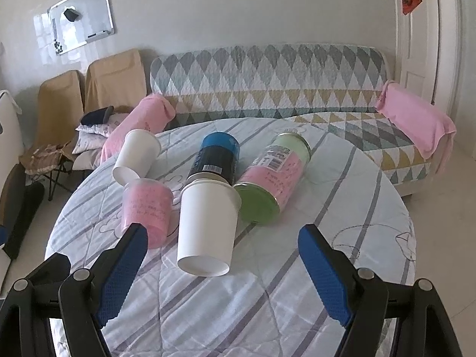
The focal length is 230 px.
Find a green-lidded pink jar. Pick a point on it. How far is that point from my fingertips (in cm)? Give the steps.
Where the fingertips would meet: at (224, 231), depth ≈ 12.9 cm
Green-lidded pink jar: at (275, 180), depth ≈ 25.8 cm
Forward = object depth - fingertip depth = 25.8 - 12.9 = 12.9 cm
Right of the fingertips ≈ 5.9 cm
Down from the fingertips ≈ -2.1 cm
Straight-line distance = √(forward² + right² + down²) = √(12.9² + 5.9² + (-2.1)²) = 14.3 cm
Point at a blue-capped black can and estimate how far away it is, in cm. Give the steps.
Location: (217, 155)
Opposite edges: (197, 152), (237, 162)
Apparent size = √((237 - 197)² + (162 - 152)²) = 41 px
Actual size ≈ 5.7 cm
Distance from the camera = focal length × actual size / apparent size = 230 × 5.7 / 41 = 32.0 cm
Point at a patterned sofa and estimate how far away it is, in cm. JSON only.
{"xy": [283, 89], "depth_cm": 129.4}
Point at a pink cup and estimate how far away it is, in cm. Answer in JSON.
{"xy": [146, 208], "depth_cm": 25.2}
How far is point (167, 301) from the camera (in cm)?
20.4
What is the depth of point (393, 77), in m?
1.382
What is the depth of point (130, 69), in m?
1.386
